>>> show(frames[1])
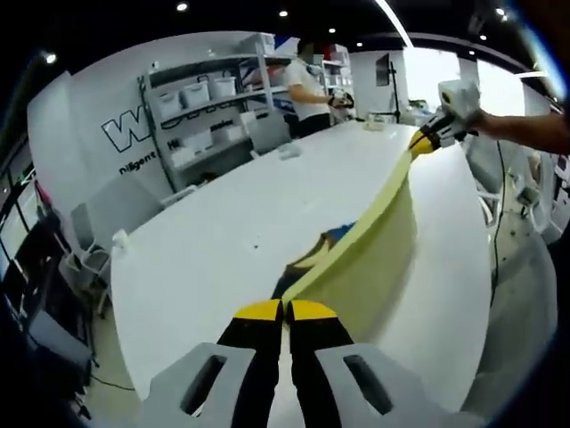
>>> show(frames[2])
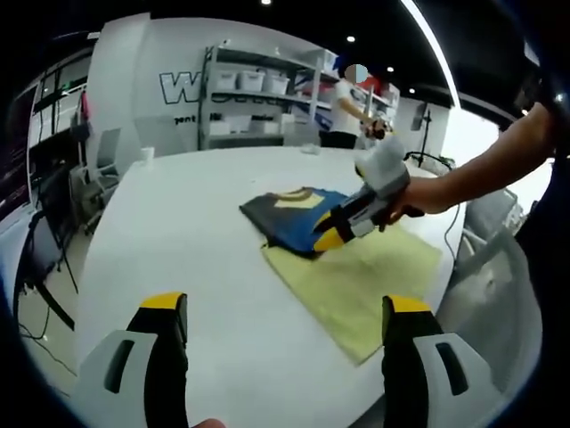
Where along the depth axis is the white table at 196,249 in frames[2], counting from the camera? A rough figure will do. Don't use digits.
Thirty centimetres.
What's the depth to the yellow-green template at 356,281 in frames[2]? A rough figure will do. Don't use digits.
Twenty-seven centimetres.
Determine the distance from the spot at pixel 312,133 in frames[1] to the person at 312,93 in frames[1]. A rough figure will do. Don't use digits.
Thirty-seven centimetres.
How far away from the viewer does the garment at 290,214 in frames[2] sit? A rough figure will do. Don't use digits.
Forty-three centimetres.
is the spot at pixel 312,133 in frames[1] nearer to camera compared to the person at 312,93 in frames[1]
No.
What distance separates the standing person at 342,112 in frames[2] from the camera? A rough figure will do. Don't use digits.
One hundred fifty-four centimetres.
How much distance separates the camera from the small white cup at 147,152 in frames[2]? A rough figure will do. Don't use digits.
Sixty-six centimetres.
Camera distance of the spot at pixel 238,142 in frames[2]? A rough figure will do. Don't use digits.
Two hundred fifty-six centimetres.
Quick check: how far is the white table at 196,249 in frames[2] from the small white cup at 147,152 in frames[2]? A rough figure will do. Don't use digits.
Seventy centimetres.
